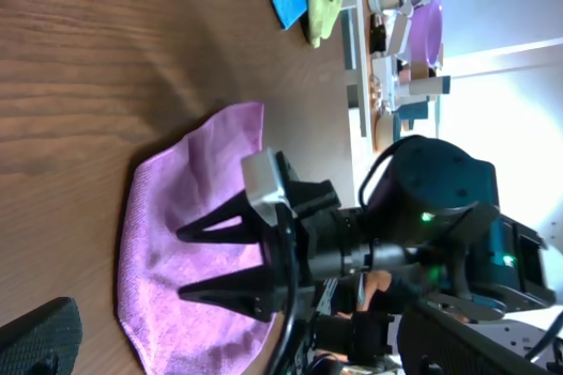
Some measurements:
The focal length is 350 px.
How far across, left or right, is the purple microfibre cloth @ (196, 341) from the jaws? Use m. 0.042 left
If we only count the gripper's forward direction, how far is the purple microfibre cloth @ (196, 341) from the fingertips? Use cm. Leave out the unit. 18.9
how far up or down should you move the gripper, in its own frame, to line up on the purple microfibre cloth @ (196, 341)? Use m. 0.231 down
